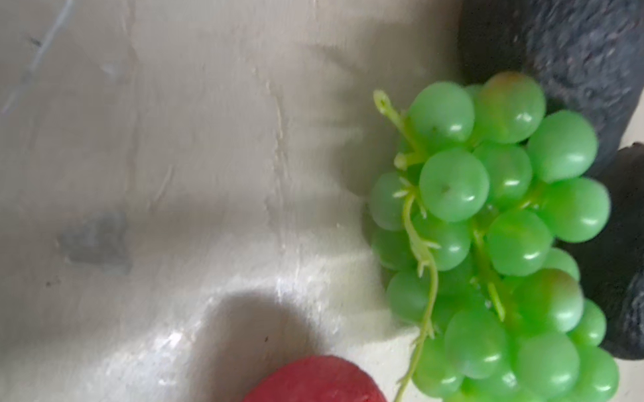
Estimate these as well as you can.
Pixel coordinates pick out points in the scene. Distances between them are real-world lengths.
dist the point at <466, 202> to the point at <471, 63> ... 0.051 m
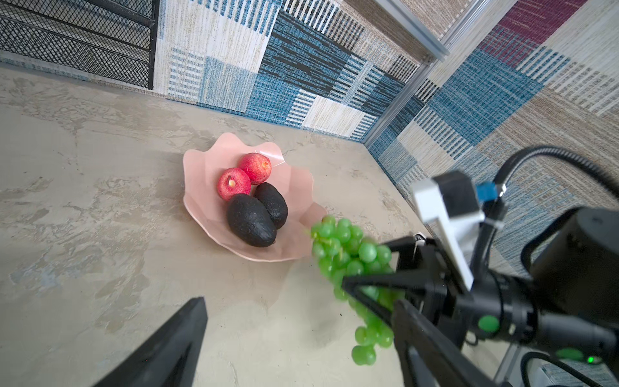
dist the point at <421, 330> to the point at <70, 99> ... 0.560 m
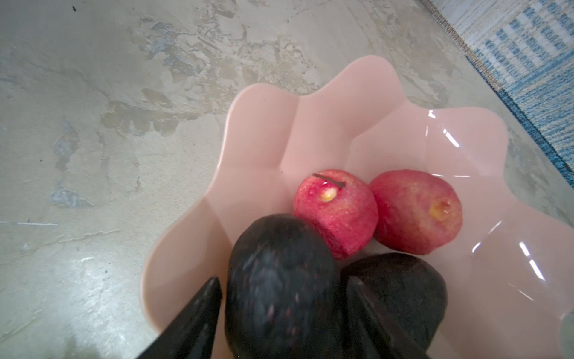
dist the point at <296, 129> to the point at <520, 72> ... 0.342 m
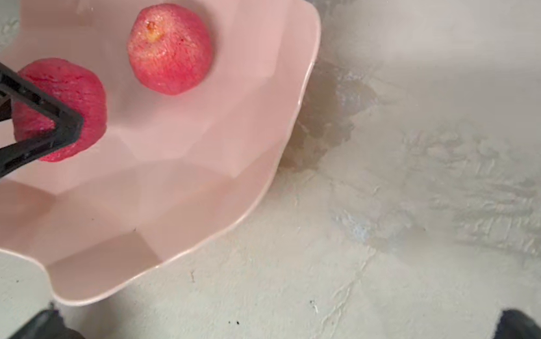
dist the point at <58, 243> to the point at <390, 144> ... 0.204 m
